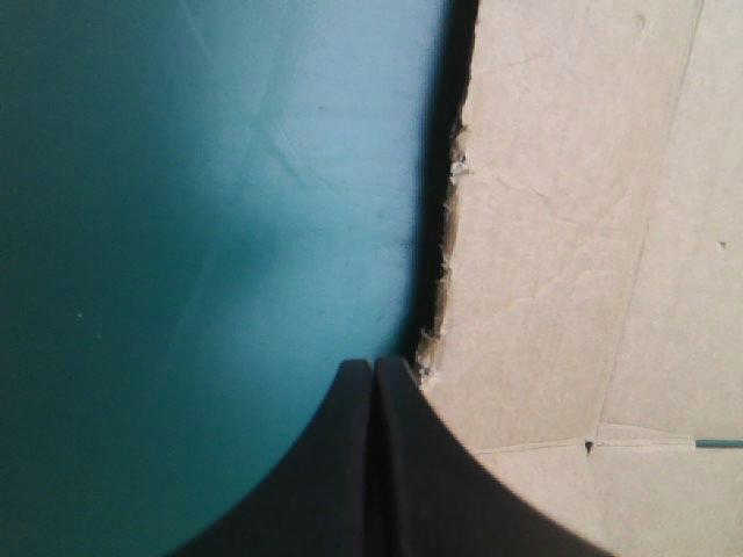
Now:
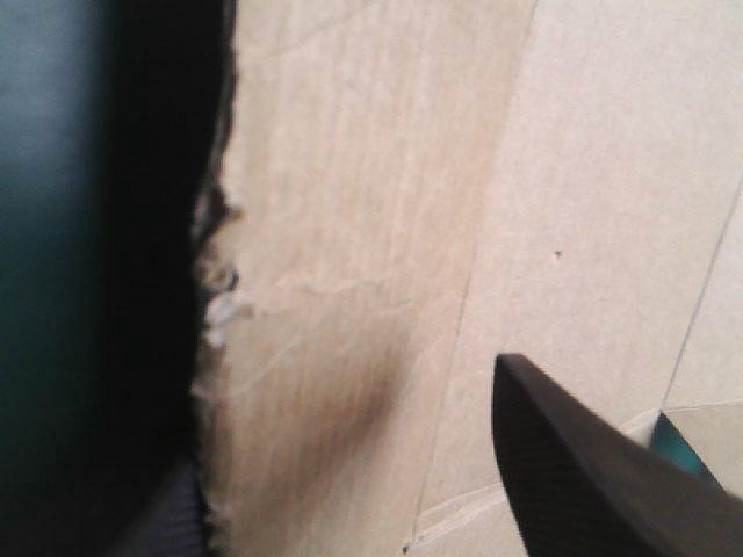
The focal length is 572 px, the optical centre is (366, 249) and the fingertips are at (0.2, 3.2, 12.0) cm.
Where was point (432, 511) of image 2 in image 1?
[612, 427]
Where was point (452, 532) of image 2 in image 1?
[629, 454]
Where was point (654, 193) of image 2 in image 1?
out of view
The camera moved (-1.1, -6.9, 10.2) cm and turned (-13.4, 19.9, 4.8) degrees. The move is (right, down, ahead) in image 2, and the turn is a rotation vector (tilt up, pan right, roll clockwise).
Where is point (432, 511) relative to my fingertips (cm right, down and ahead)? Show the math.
In image 1: (612, 427)
Lens distortion: small
Corrected for the turn = (612, 427) rotated by (13.4, -19.9, -4.8) degrees = (401, 268)
Shift in y = 268 − 511 = -243 px
Pixels from centre = 268 − 249 = 19 px
Depth = (focal length × move down − pixels from centre × move ahead) ÷ shift = (572 × (-6.9) − 19 × 10.2) ÷ (-243) = (-3946.8 − 193.8) ÷ (-243) = -4140.6 ÷ (-243) = 17.0 cm
Right of the camera = (x − centre x) × depth ÷ focal length = (432 − 366) × 17.0 ÷ 572 = 2.0 cm
Down from the camera = (y − centre y) × depth ÷ focal length = (511 − 249) × 17.0 ÷ 572 = 7.8 cm
Offset = (right, down, depth) − fingertips = (2.0, 7.8, 17.0) − (0.2, 3.2, 12.0) = (1.8, 4.6, 5.0) cm
Would the fingertips close on that exact spot? no
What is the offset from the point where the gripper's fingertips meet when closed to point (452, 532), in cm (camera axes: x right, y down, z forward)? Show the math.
In image 1: (629, 454)
Lens distortion: small
Corrected for the turn = (629, 454) rotated by (13.4, -19.9, -4.8) degrees = (415, 288)
Shift in y = 288 − 532 = -244 px
Pixels from centre = 288 − 249 = 39 px
Depth = (focal length × move down − pixels from centre × move ahead) ÷ shift = (572 × (-6.9) − 39 × 10.2) ÷ (-244) = (-3946.8 − 397.8) ÷ (-244) = -4344.6 ÷ (-244) = 17.8 cm
Right of the camera = (x − centre x) × depth ÷ focal length = (452 − 366) × 17.8 ÷ 572 = 2.7 cm
Down from the camera = (y − centre y) × depth ÷ focal length = (532 − 249) × 17.8 ÷ 572 = 8.8 cm
Offset = (right, down, depth) − fingertips = (2.7, 8.8, 17.8) − (0.2, 3.2, 12.0) = (2.5, 5.6, 5.8) cm
Would the fingertips close on that exact spot? no
